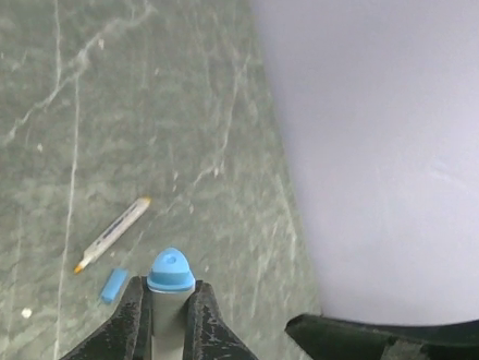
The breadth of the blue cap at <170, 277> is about 1.1 cm.
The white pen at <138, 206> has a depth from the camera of 43.9 cm.
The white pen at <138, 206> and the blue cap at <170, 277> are 31.6 cm apart.
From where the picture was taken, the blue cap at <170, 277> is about 12.9 cm away.
